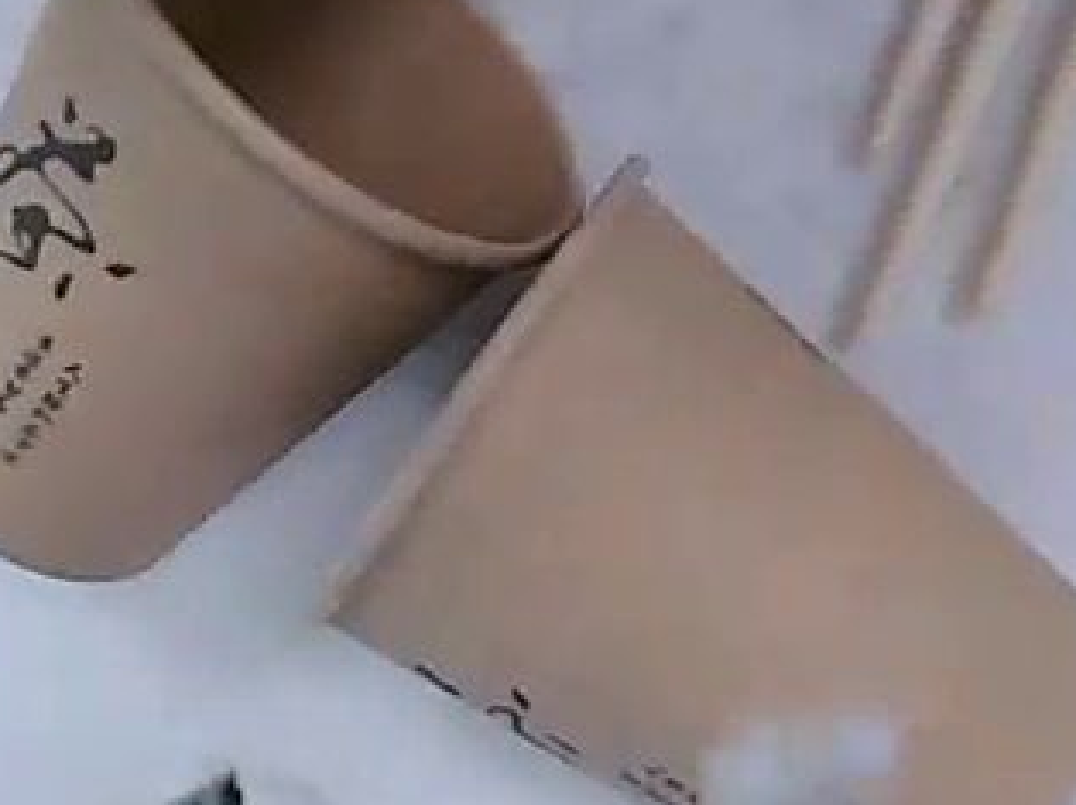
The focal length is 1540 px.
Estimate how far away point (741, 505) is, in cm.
16.8
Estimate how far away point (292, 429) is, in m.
0.209
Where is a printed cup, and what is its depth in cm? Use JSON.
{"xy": [152, 306], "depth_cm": 18.4}
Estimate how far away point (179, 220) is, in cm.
17.5
